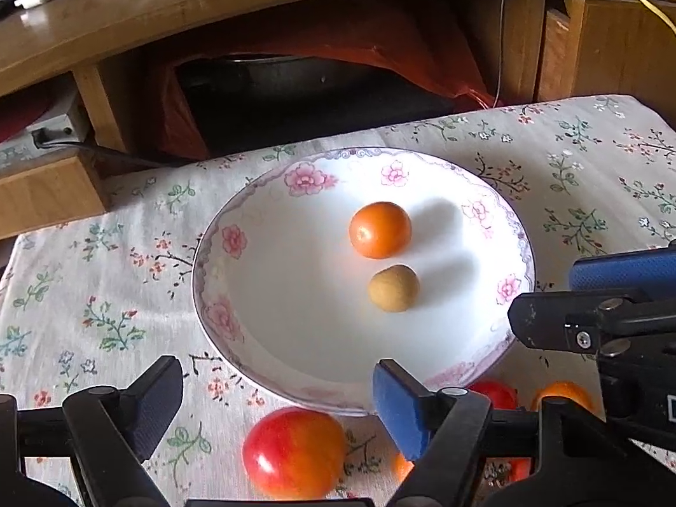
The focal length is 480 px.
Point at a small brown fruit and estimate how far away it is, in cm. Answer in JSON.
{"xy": [395, 288], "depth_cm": 23.9}
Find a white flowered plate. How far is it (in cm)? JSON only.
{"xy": [217, 224], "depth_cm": 27.8}
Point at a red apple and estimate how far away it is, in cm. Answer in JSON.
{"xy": [295, 453], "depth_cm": 17.6}
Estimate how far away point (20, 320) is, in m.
0.288
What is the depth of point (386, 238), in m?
0.261
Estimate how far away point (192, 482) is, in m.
0.207
